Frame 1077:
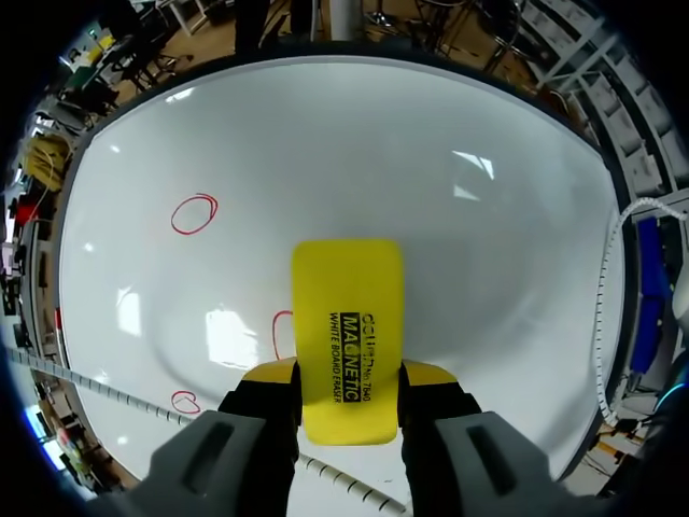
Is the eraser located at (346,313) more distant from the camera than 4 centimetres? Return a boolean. true
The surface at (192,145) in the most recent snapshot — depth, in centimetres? Maybe 13.6 centimetres.
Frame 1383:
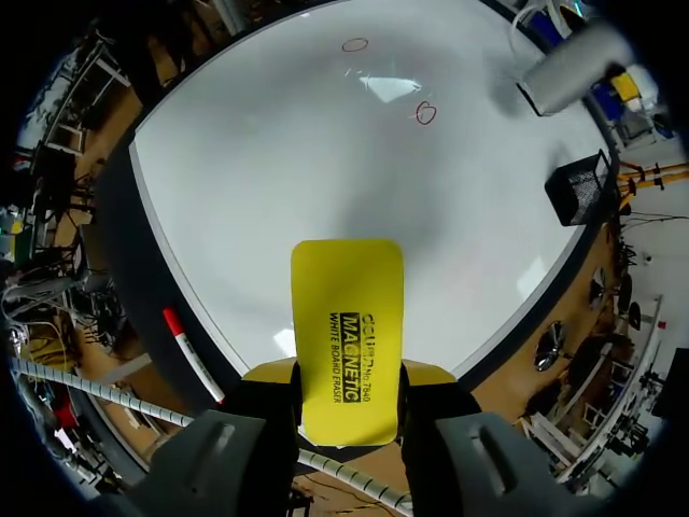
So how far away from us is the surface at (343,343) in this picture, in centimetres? About 8.8 centimetres.
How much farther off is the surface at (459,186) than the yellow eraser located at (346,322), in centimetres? 12.7 centimetres farther.
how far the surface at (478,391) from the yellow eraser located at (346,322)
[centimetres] My estimate is 27.6 centimetres.
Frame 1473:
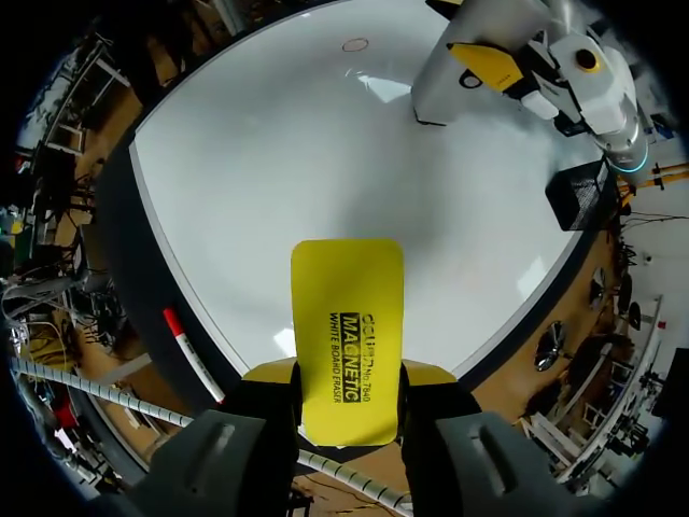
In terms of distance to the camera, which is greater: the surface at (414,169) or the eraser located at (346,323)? My answer is the surface at (414,169).
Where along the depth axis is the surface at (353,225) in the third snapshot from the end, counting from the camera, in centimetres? I'd estimate 13.3 centimetres.
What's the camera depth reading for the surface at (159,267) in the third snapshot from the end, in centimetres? 12.9 centimetres from the camera.
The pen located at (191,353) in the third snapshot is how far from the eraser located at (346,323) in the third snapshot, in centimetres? About 25.1 centimetres.
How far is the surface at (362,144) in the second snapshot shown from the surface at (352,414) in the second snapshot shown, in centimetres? Looks like 22.9 centimetres.
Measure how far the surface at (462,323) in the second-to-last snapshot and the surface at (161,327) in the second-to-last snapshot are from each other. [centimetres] About 38.5 centimetres.
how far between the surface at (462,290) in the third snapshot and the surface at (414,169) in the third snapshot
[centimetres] 13.7 centimetres or so.
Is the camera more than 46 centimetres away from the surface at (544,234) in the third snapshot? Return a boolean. false
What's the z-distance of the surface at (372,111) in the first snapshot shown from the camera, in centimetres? It's about 13.9 centimetres away.
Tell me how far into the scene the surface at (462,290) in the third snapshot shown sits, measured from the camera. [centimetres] Maybe 22.1 centimetres.
